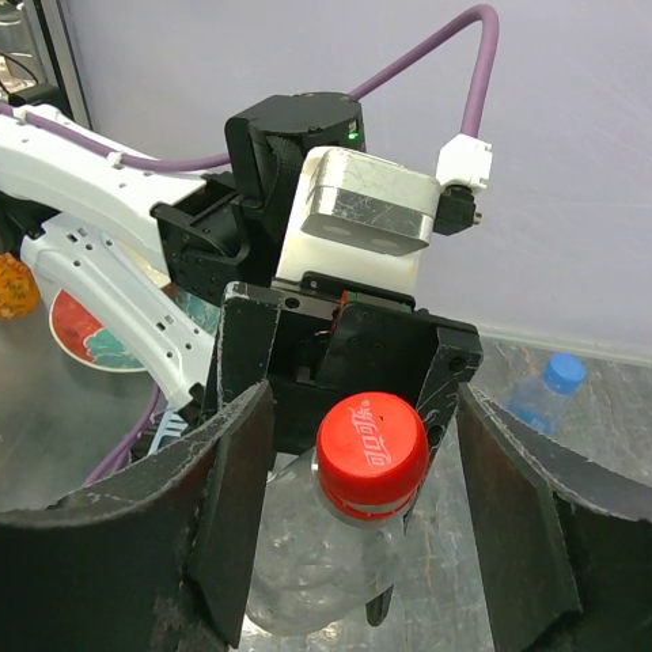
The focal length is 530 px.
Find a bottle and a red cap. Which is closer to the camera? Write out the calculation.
Bottle: at (539, 400), depth ≈ 48.3 cm
Red cap: at (372, 448), depth ≈ 13.5 cm
Comparison: 13.5 < 48.3
Answer: red cap
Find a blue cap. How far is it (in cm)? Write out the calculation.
Location: (563, 372)
Edges: (555, 392), (572, 356)
Apparent size = √((572 − 555)² + (392 − 356)²) = 40 px
Physical size ≈ 3.5 cm
Distance from the camera = focal length × physical size ÷ apparent size = 530 × 3.5 ÷ 40 = 46.4 cm
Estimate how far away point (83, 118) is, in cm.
63.7
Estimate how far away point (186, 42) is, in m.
0.577
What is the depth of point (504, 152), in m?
0.640
